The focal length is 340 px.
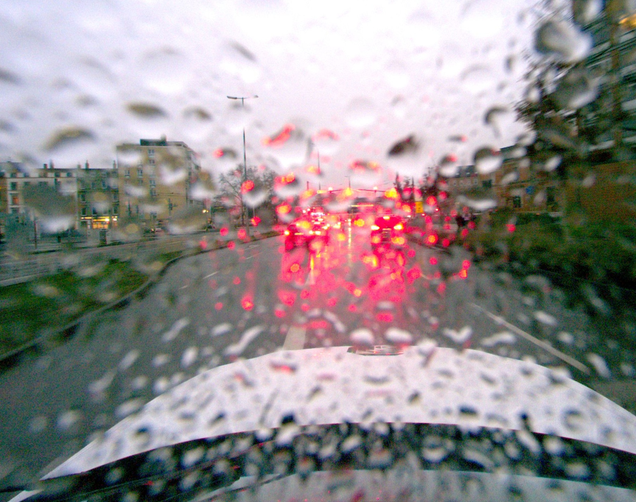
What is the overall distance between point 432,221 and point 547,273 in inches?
713

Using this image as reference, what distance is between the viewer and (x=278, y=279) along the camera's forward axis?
9.06 meters

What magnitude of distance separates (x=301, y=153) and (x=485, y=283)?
150 ft

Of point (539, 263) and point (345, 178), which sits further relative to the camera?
point (345, 178)

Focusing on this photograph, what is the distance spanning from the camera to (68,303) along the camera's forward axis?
23.4ft

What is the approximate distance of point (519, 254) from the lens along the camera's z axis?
9573mm

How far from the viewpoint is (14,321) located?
20.0ft

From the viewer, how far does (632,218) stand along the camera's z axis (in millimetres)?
21336

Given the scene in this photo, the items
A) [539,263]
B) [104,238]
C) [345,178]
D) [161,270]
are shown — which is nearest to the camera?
[539,263]

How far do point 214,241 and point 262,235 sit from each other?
1014 centimetres

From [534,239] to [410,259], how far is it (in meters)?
16.4

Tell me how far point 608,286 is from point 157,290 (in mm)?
9670

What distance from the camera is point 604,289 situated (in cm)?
610

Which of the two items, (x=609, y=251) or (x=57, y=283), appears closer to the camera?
(x=609, y=251)

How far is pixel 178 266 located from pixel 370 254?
393 inches

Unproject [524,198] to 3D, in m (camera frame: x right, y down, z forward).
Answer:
(13.41, -3.32, 19.91)

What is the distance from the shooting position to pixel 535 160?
787cm

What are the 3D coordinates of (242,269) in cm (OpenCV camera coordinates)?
(-237, 54, 1163)

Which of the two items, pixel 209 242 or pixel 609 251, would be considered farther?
pixel 209 242

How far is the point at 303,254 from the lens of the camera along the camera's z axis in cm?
1939

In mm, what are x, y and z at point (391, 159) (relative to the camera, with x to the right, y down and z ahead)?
(5843, -7149, 25544)

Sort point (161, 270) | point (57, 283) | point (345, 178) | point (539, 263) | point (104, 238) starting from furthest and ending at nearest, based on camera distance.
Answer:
point (345, 178), point (104, 238), point (161, 270), point (57, 283), point (539, 263)

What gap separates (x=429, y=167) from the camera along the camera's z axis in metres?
25.0
